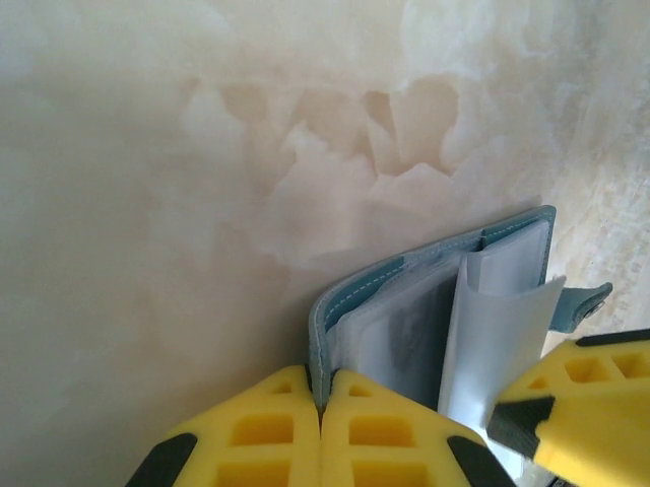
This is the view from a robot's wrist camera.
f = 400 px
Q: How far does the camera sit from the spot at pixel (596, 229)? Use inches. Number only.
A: 9.7
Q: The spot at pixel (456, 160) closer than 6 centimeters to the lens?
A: no
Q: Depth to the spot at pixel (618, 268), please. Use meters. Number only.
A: 0.313
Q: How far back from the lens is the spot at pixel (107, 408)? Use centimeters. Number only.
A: 7.3
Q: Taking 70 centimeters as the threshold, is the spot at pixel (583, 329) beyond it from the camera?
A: no
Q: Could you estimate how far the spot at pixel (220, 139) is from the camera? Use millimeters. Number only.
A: 73
